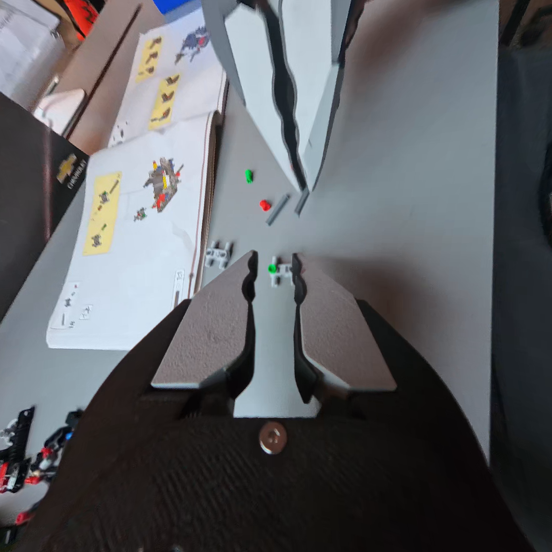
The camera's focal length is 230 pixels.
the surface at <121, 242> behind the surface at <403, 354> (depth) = 8 inches
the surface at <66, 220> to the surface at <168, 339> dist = 15 inches
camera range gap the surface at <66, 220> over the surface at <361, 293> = 6 inches
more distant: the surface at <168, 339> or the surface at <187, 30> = the surface at <187, 30>
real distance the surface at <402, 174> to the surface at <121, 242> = 11 inches
